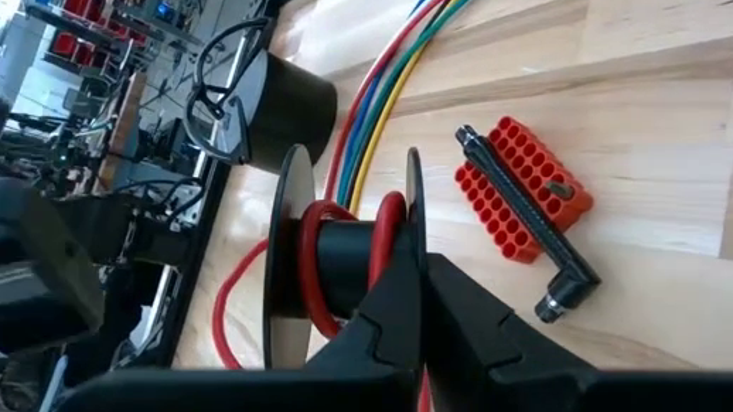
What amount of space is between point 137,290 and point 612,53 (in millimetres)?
2302

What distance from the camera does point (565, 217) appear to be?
200 mm

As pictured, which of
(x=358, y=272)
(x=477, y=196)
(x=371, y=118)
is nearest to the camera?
(x=358, y=272)

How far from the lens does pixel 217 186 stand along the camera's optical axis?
0.625 metres

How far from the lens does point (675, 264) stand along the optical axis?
0.168 metres

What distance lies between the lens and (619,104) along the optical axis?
0.665 ft

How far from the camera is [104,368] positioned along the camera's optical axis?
7.001ft

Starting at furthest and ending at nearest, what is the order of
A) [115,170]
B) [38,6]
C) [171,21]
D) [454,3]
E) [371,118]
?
1. [171,21]
2. [38,6]
3. [115,170]
4. [371,118]
5. [454,3]

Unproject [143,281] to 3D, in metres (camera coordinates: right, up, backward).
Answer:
(-1.026, -0.344, -2.156)

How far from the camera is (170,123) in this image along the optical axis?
261.2 cm

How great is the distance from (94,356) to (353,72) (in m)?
2.218

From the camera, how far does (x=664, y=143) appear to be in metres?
0.182

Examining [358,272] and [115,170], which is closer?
[358,272]

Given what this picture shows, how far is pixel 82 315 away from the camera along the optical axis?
0.143 metres

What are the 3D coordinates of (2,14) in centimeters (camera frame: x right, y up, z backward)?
(-324.8, 170.5, -411.2)

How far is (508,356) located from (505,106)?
22.0 centimetres

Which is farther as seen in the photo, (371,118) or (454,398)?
(371,118)

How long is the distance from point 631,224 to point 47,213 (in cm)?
20.3

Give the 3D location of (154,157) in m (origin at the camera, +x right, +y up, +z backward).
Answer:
(-1.067, 0.245, -2.341)

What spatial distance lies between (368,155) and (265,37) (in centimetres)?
35.5

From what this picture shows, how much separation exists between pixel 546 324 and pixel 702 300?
0.204 feet

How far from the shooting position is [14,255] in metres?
0.118

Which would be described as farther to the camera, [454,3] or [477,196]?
[454,3]
